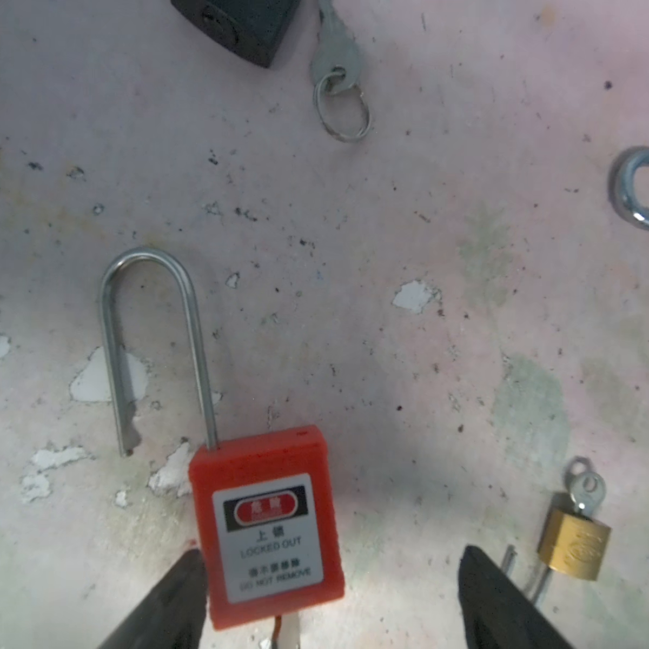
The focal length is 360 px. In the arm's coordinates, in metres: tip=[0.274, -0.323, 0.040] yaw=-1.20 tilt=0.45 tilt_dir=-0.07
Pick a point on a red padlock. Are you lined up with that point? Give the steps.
Red padlock: pixel (267, 528)
Spot straight below the gripper: (317, 539)
Offset right in the image ≈ -0.013 m
Offset up in the image ≈ 0.004 m
Image right, in the arm's axes = (cos(yaw), sin(yaw)) = (cos(-1.20), sin(-1.20)) = (0.362, -0.932)
Image up, in the arm's axes = (-sin(yaw), cos(yaw)) = (0.932, 0.362)
Move = offset right * image right + offset up * image up = -0.013 * (0.362, -0.932) + 0.004 * (0.932, 0.362) = (-0.001, 0.014) m
Target = tip + move = (0.274, -0.323) + (-0.001, 0.014) = (0.273, -0.309) m
Distance to move = sqrt((-0.001)^2 + 0.014^2) = 0.014 m
Lined up (within 0.02 m)? 0.014 < 0.02, so yes
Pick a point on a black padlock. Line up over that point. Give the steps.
Black padlock: pixel (239, 22)
Spot straight below the gripper: (317, 539)
Offset right in the image ≈ -0.020 m
Offset up in the image ≈ 0.139 m
Image right, in the arm's axes = (cos(yaw), sin(yaw)) = (cos(-1.20), sin(-1.20)) = (0.362, -0.932)
Image up, in the arm's axes = (-sin(yaw), cos(yaw)) = (0.932, 0.362)
Move = offset right * image right + offset up * image up = -0.020 * (0.362, -0.932) + 0.139 * (0.932, 0.362) = (0.122, 0.069) m
Target = tip + move = (0.274, -0.323) + (0.122, 0.069) = (0.396, -0.254) m
Distance to move = sqrt(0.122^2 + 0.069^2) = 0.140 m
Lined up before the move (within 0.02 m)? 0.140 >= 0.02, so no
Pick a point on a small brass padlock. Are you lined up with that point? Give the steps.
Small brass padlock: pixel (573, 542)
Spot straight below the gripper: (317, 539)
Offset right in the image ≈ 0.097 m
Offset up in the image ≈ -0.016 m
Image right, in the arm's axes = (cos(yaw), sin(yaw)) = (cos(-1.20), sin(-1.20)) = (0.362, -0.932)
Image up, in the arm's axes = (-sin(yaw), cos(yaw)) = (0.932, 0.362)
Move = offset right * image right + offset up * image up = 0.097 * (0.362, -0.932) + (-0.016) * (0.932, 0.362) = (0.020, -0.096) m
Target = tip + move = (0.274, -0.323) + (0.020, -0.096) = (0.294, -0.419) m
Distance to move = sqrt(0.020^2 + (-0.096)^2) = 0.098 m
Lined up (within 0.02 m)? 0.098 >= 0.02, so no
